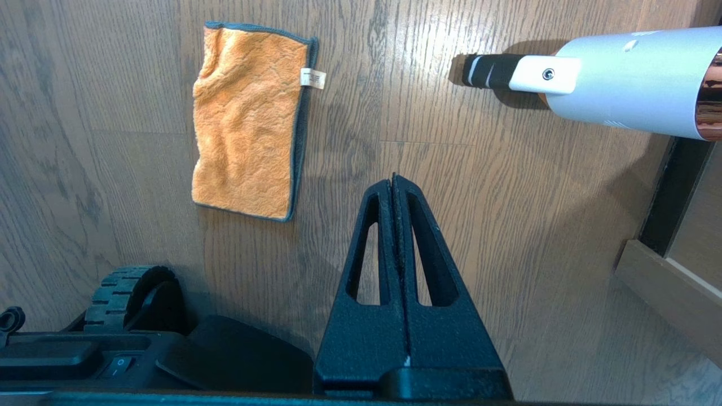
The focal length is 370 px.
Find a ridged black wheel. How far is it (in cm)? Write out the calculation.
Pixel: (128, 283)
Opposite edges: (105, 278), (138, 311)
Size in pixels = sqrt((138 - 105)**2 + (311 - 278)**2) = 47 px
Physical size ~ 6.2 cm
Distance from the camera = focal length * physical size / size in pixels = 370 * 6.2 / 47 = 48.8 cm
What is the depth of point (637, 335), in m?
0.585
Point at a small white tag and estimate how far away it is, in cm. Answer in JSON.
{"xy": [312, 76], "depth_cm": 43.3}
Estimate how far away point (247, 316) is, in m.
0.577
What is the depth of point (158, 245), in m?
0.537
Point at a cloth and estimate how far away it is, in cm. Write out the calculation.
Pixel: (249, 93)
Opposite edges: (236, 211), (260, 27)
Size in pixels = sqrt((260 - 236)**2 + (211 - 27)**2) = 186 px
Physical size ~ 23.7 cm
Distance from the camera = focal length * physical size / size in pixels = 370 * 23.7 / 186 = 47.1 cm
